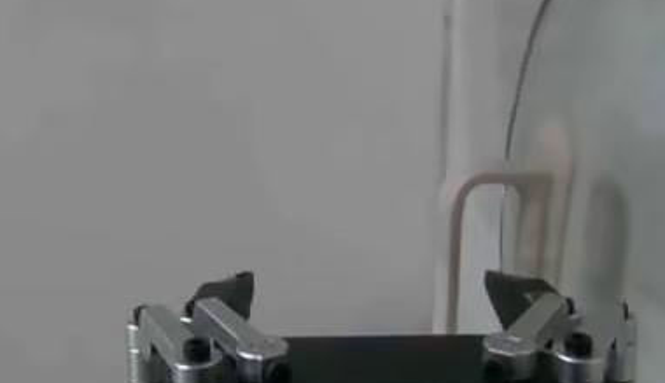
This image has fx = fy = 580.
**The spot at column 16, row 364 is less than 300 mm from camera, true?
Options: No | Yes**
No

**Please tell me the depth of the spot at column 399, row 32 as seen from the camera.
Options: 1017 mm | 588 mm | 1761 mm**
588 mm

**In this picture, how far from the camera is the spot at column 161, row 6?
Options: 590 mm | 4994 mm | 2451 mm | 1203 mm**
590 mm

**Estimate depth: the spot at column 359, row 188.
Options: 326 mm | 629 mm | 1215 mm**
629 mm

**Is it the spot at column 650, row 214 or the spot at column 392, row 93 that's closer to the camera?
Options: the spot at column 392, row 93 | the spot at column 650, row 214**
the spot at column 650, row 214

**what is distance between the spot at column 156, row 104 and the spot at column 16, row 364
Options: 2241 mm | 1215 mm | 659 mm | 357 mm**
357 mm

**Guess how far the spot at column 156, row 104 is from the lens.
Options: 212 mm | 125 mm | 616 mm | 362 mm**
616 mm

